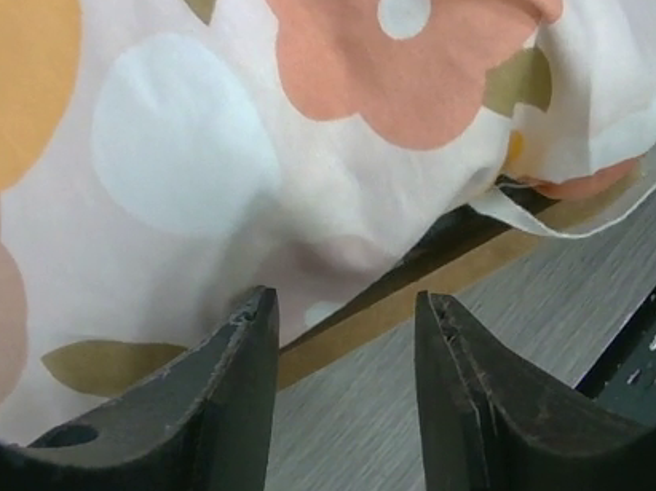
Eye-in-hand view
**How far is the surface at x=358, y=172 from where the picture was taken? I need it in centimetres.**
approximately 13.7 cm

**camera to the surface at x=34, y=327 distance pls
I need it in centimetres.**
approximately 13.7 cm

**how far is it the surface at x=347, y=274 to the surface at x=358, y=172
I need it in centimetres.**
approximately 2.4 cm

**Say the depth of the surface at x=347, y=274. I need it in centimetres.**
approximately 14.9 cm

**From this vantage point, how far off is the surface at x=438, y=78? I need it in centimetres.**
approximately 13.2 cm

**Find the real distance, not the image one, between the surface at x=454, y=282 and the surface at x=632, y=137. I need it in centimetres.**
approximately 7.6 cm

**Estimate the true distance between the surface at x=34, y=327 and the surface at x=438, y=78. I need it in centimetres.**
approximately 9.2 cm

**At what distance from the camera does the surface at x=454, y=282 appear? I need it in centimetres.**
approximately 21.0 cm

